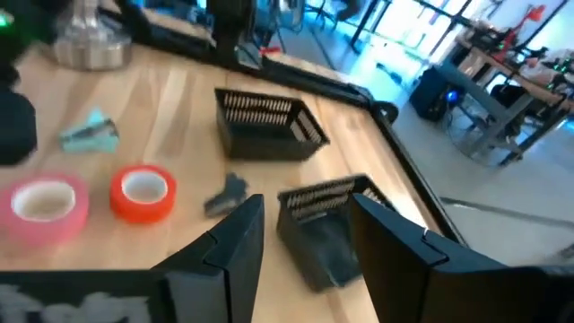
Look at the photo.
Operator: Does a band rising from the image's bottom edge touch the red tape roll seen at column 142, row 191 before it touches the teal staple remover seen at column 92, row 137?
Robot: yes
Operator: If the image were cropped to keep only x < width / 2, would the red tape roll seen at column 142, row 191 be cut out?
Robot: no
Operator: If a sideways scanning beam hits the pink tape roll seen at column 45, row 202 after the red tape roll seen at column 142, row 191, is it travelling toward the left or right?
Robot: left
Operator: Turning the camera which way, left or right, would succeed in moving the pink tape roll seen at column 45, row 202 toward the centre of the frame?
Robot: left
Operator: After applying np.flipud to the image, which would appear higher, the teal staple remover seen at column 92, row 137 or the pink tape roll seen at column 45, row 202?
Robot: the pink tape roll
